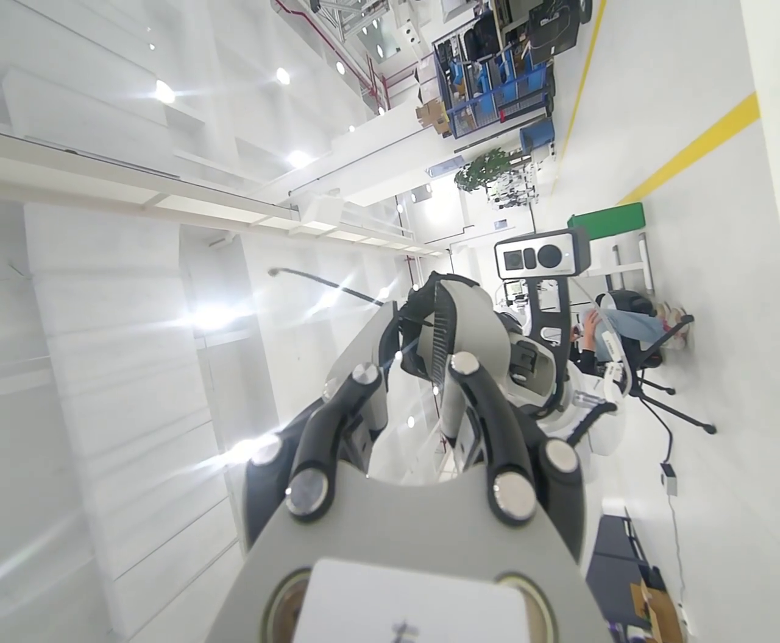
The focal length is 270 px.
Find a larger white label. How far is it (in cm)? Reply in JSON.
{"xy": [353, 601], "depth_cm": 4.6}
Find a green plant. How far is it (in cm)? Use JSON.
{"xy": [494, 164], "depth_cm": 518.1}
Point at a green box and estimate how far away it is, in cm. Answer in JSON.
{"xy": [610, 221], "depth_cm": 213.0}
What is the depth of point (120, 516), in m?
2.892
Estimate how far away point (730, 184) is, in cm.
122.8
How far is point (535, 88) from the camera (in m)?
4.041
